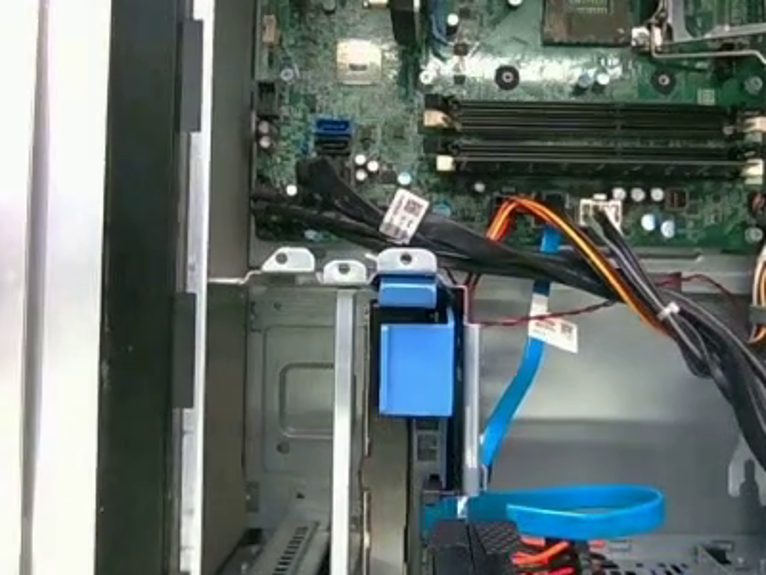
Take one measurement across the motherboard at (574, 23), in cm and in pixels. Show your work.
Real size: about 23.5 cm
Endpoints: (259, 23), (751, 23)
Apparent size = 751 - 259 = 492 px
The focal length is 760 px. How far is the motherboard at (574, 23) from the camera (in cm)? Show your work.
Depth = focal length * real size / apparent size = 760 * 23.5 / 492 = 36.3 cm
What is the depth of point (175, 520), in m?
0.21
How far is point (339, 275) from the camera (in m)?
0.22
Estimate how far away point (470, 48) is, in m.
0.36
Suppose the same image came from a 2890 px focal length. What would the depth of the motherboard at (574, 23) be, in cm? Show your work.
Depth = focal length * real size / apparent size = 2890 * 23.5 / 492 = 138.0 cm
